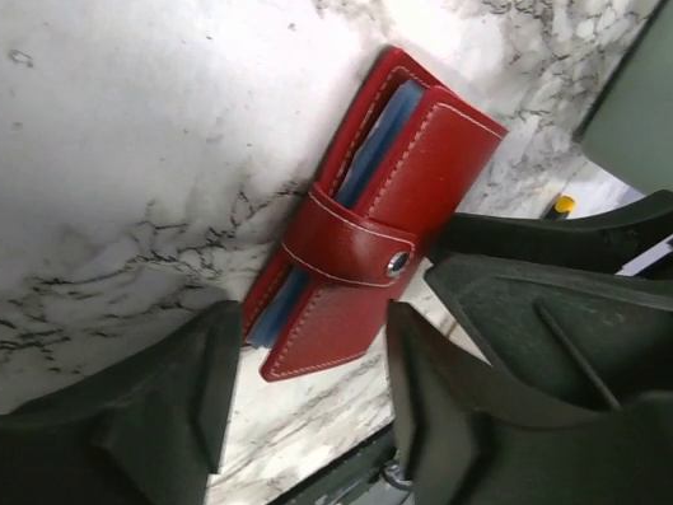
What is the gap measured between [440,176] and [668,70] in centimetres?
22.3

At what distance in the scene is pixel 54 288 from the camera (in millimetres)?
101

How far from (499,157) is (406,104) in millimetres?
126

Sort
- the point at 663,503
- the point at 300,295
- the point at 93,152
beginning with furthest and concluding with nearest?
1. the point at 300,295
2. the point at 93,152
3. the point at 663,503

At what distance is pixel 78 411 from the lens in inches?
2.66

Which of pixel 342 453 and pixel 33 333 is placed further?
pixel 342 453

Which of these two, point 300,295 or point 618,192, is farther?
point 618,192

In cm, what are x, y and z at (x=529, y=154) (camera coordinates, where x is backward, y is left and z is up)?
(-27.9, -10.8, 5.5)

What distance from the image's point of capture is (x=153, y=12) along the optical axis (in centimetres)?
8.2

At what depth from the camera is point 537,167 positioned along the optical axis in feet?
0.996

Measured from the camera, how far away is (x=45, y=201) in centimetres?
8.8

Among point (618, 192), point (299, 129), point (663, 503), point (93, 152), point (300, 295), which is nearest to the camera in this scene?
point (663, 503)

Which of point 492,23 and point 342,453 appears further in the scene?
point 342,453

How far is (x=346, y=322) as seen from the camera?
17.3cm

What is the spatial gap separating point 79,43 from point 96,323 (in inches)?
2.53

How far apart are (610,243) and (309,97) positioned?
15.5 centimetres

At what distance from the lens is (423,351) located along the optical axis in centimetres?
10.0

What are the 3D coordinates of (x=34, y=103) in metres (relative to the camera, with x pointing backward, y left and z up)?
(-0.077, 0.048, 0.023)

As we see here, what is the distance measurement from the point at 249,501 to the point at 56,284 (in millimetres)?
233

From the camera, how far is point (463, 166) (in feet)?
0.522

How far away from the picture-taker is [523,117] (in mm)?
237

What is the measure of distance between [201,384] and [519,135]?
0.206 m

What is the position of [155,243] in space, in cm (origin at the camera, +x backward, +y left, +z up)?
(-11.4, 4.1, 0.2)
